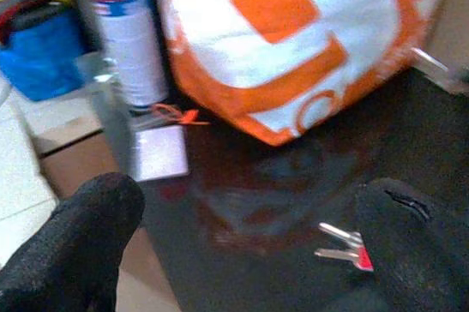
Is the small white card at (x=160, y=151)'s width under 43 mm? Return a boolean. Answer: False
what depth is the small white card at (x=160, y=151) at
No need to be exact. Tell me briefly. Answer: Estimated at 395 mm.
